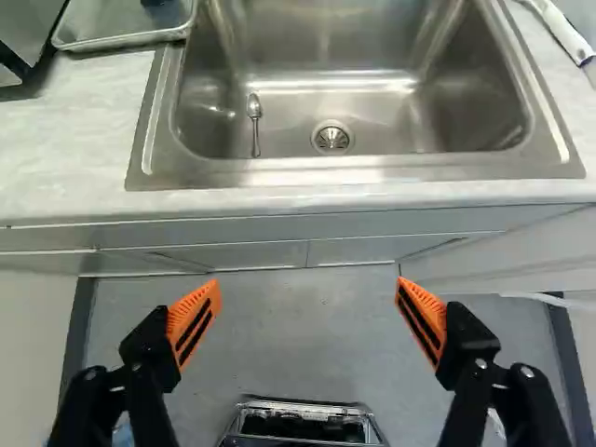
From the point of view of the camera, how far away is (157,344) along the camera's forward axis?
0.365 feet

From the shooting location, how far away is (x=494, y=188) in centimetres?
29.7

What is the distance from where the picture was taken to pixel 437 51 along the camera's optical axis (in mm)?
511

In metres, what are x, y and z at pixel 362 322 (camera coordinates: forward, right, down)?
(1.070, 0.272, 0.438)

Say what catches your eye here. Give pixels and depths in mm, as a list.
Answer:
- steel sink [372,112]: 581 mm
- pale desk [66,139]: 305 mm

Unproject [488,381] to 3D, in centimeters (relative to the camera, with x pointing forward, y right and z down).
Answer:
(9.5, 8.0, 6.5)

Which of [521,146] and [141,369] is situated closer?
[141,369]

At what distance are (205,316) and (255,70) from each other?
0.628 m

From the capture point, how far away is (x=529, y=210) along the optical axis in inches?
13.45

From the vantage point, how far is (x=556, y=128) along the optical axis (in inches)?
12.47

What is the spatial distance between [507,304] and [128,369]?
1538 mm

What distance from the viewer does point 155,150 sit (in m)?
0.301

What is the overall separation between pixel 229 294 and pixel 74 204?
34.31 inches

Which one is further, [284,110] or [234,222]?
[284,110]

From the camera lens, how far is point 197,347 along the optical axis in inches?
39.87

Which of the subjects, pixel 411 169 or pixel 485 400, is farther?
pixel 411 169

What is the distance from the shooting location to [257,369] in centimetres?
100.1

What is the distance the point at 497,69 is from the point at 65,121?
69.8 cm
